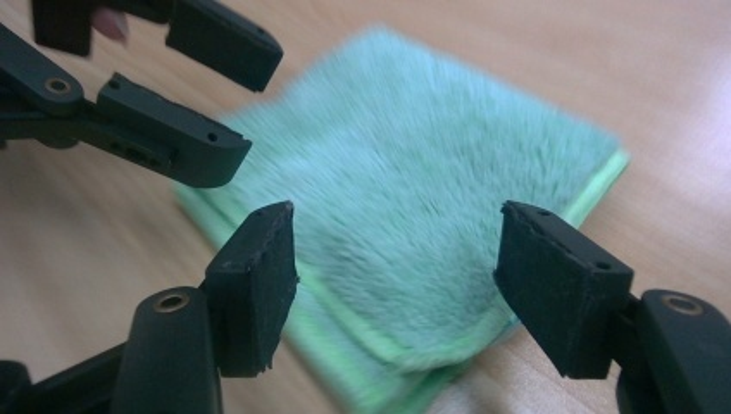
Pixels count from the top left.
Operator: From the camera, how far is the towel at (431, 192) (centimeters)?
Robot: 13.8 centimeters
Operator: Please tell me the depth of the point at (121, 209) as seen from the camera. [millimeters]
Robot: 154 millimeters
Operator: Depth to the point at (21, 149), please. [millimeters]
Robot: 181 millimeters
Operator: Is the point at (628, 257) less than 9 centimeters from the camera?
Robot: No
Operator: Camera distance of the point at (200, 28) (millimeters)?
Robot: 137 millimeters
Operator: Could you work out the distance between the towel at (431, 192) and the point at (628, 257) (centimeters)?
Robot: 7.0 centimeters
